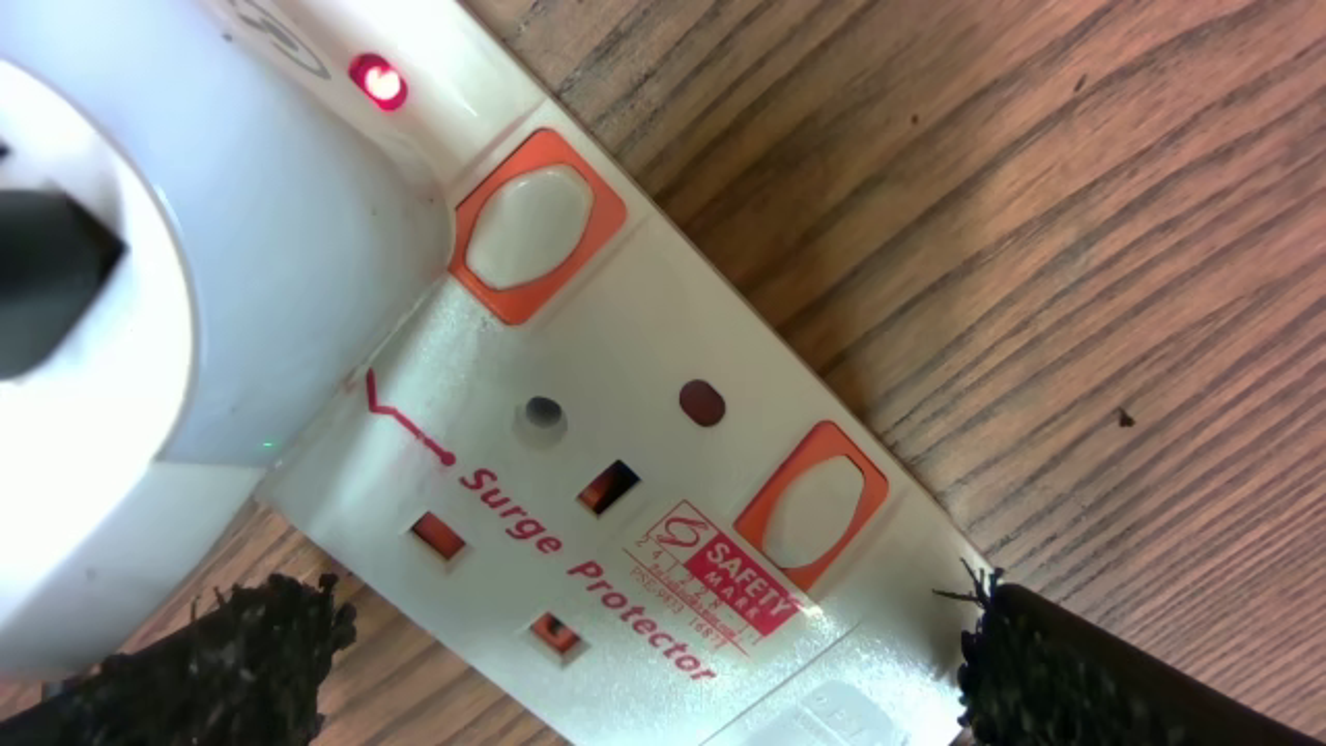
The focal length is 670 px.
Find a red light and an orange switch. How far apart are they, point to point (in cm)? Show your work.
Red light: pixel (376, 75), depth ~ 7.5 cm
Orange switch: pixel (813, 506), depth ~ 9.4 cm
Offset in the image plane ~ 7.5 cm
Depth offset = 9.4 - 7.5 = 1.9 cm
Total distance = sqrt(offset in the image plane**2 + depth offset**2) = sqrt(7.5**2 + 1.9**2) = 7.7 cm
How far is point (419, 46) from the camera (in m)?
0.077
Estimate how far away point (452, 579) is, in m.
0.094
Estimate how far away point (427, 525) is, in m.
0.091
